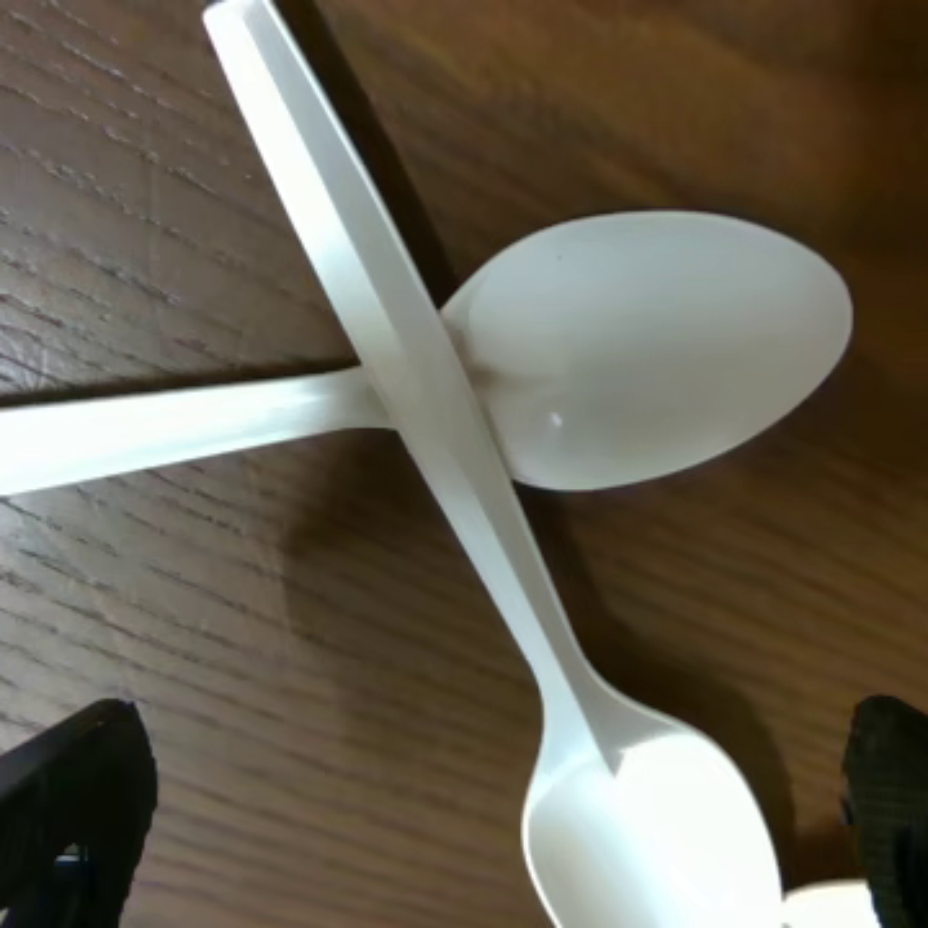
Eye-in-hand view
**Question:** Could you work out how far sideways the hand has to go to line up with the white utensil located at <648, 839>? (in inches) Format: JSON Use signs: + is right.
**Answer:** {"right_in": 1.1}

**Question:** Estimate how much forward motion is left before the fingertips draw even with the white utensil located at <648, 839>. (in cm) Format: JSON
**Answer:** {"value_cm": 2.8}

